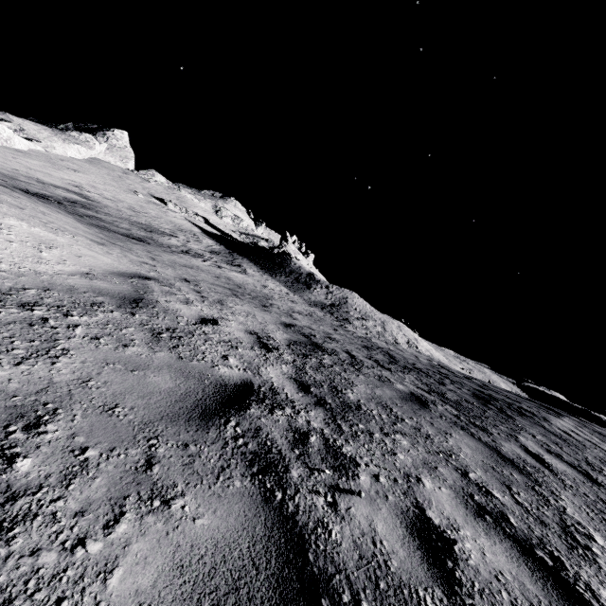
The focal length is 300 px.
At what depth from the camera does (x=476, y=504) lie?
283 centimetres

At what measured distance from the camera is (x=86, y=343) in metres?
2.82

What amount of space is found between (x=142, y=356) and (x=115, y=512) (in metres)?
1.74

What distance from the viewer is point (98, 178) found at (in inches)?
1147

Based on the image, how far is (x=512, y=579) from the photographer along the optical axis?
2.06 meters

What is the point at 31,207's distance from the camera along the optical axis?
7.20m

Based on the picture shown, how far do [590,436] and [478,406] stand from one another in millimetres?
4864

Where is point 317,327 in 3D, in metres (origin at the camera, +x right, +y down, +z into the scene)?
(0.55, 0.91, 11.45)

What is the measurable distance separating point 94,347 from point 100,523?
1816 millimetres

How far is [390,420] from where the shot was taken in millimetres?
4102

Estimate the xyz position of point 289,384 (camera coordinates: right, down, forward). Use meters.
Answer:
(-0.18, 1.08, 3.98)

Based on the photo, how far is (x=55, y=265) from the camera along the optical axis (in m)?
4.39

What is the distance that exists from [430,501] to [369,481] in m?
0.56

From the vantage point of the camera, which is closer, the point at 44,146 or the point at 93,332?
the point at 93,332

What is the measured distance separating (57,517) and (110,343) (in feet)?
6.29

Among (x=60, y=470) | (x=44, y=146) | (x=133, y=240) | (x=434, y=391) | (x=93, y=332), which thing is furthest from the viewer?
(x=44, y=146)

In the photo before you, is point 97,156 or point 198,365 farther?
point 97,156

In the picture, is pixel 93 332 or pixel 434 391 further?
pixel 434 391

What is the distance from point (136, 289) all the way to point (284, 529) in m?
4.49

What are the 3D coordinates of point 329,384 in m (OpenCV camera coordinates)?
(0.42, 1.26, 4.68)

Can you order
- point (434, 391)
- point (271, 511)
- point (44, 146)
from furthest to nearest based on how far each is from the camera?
point (44, 146)
point (434, 391)
point (271, 511)

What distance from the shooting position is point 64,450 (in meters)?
1.67

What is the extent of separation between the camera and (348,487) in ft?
7.73
